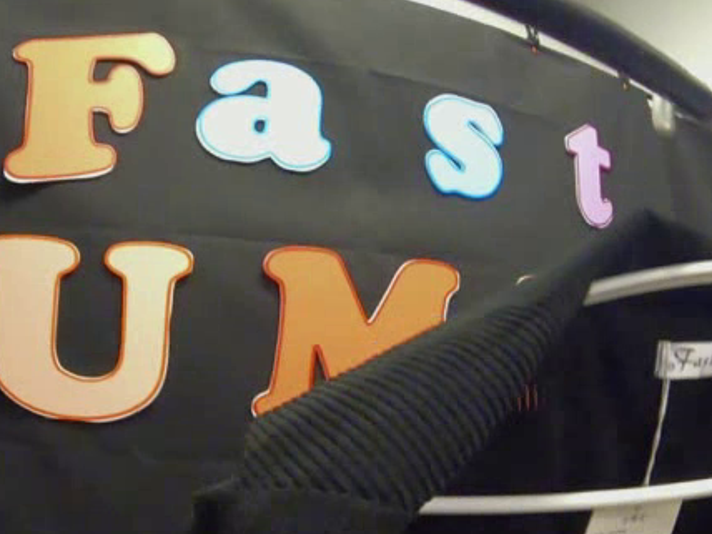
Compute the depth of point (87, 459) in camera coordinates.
64.2 centimeters
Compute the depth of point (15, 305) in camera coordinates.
62.4 centimeters
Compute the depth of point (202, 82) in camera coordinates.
82.0 centimeters
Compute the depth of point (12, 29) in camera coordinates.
70.1 centimeters
